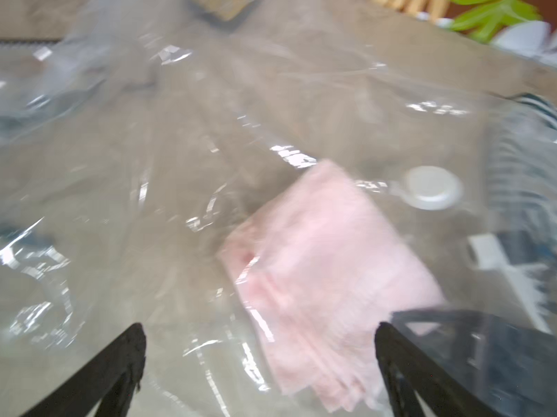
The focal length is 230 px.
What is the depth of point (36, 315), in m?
0.20
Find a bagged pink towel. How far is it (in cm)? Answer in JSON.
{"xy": [324, 270], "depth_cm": 23.5}
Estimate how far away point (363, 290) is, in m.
0.23
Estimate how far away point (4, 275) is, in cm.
20.1
